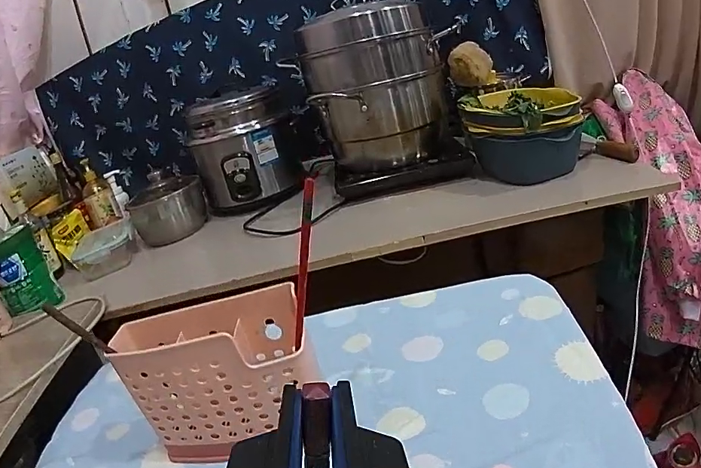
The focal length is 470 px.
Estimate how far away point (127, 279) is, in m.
0.891
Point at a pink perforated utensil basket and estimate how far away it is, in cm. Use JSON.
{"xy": [208, 371], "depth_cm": 39.6}
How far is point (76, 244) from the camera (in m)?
1.057
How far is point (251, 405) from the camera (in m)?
0.414
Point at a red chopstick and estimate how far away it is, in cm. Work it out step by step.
Pixel: (308, 185)
Edges: (296, 351), (309, 175)
Size in the image = sqrt((309 - 296)^2 + (351 - 175)^2) = 176 px
Actual size: about 15.5 cm
Distance from the camera = focal length * actual size / size in the image = 470 * 15.5 / 176 = 41.4 cm
